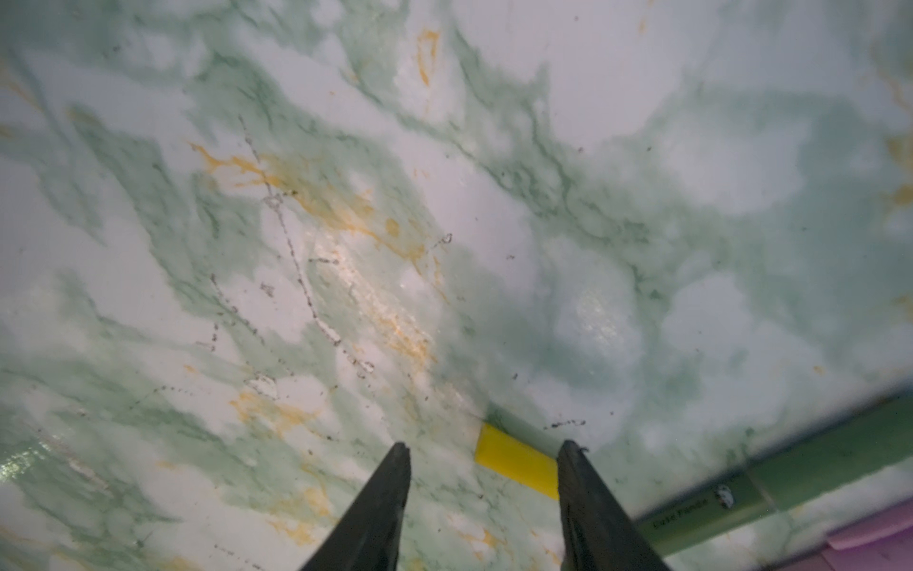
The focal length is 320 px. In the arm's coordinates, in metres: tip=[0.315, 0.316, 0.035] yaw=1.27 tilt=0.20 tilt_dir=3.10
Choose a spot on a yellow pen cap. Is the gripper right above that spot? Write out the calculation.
Yellow pen cap: pixel (514, 464)
Where the gripper would land: (481, 408)
Error right in the image ≈ 0.012 m
Error up in the image ≈ -0.018 m
Image right, in the arm's axes = (cos(yaw), sin(yaw)) = (cos(1.27), sin(1.27)) = (0.296, 0.955)
Image up, in the arm's axes = (-sin(yaw), cos(yaw)) = (-0.955, 0.296)
Move = error right · image right + error up · image up = 0.012 · (0.296, 0.955) + (-0.018) · (-0.955, 0.296) = (0.021, 0.006) m
New position = tip + move = (0.315, 0.316) + (0.021, 0.006) = (0.336, 0.322) m
Distance to move = √(0.021² + 0.006²) = 0.022 m
Lined up (within 0.02 m)? 0.022 ≥ 0.02, so no
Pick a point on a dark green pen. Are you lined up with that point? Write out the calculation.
Dark green pen: pixel (814, 470)
Where the gripper would land: (481, 408)
Error right in the image ≈ 0.108 m
Error up in the image ≈ -0.010 m
Image right, in the arm's axes = (cos(yaw), sin(yaw)) = (cos(1.27), sin(1.27)) = (0.296, 0.955)
Image up, in the arm's axes = (-sin(yaw), cos(yaw)) = (-0.955, 0.296)
Move = error right · image right + error up · image up = 0.108 · (0.296, 0.955) + (-0.010) · (-0.955, 0.296) = (0.042, 0.100) m
New position = tip + move = (0.315, 0.316) + (0.042, 0.100) = (0.357, 0.416) m
Distance to move = √(0.042² + 0.100²) = 0.108 m
Lined up (within 0.02 m)? 0.108 ≥ 0.02, so no
